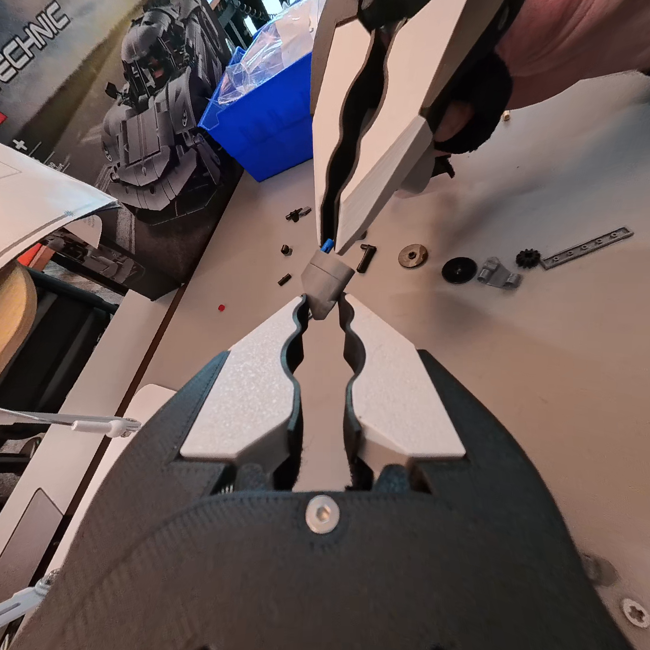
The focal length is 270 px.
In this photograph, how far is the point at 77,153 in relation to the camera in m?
0.293

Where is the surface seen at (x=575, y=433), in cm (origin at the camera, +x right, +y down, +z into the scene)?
(13.2, 5.7, 14.4)

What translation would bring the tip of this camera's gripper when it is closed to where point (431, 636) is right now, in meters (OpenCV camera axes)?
(0.014, 0.058, -0.115)

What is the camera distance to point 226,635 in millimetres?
37

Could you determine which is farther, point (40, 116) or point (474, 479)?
point (40, 116)

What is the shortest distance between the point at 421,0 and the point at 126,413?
432mm

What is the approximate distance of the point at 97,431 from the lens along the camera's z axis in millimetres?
161

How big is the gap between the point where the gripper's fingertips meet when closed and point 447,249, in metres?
0.134

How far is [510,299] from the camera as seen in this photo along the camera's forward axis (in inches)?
7.37

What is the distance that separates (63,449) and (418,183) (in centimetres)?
52.1

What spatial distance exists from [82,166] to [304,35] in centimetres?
27.5

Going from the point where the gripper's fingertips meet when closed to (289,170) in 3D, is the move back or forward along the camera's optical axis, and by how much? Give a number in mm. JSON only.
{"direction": "forward", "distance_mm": 252}

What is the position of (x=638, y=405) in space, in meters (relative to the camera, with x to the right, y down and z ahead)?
(0.158, 0.040, 0.138)

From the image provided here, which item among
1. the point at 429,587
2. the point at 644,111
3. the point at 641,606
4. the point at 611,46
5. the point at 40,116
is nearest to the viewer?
the point at 429,587

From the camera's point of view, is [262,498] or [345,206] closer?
[262,498]

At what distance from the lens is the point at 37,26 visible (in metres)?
0.261

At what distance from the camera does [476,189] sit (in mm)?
237

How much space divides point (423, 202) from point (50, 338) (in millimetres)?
1250

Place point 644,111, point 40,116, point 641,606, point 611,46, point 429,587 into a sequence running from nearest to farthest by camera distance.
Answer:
point 429,587, point 641,606, point 611,46, point 644,111, point 40,116

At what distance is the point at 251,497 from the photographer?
0.051m

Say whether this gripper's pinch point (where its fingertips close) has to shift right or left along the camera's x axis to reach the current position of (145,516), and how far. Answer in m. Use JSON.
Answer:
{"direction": "left", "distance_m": 0.035}

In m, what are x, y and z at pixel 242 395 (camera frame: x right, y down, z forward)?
(-0.023, 0.020, 0.077)

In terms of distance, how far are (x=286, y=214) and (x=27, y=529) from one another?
1.640 feet

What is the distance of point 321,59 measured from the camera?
13.6 centimetres

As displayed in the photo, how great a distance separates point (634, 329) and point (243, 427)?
0.209 m

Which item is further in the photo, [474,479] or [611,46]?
[611,46]

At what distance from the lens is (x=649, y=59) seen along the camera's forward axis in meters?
0.158
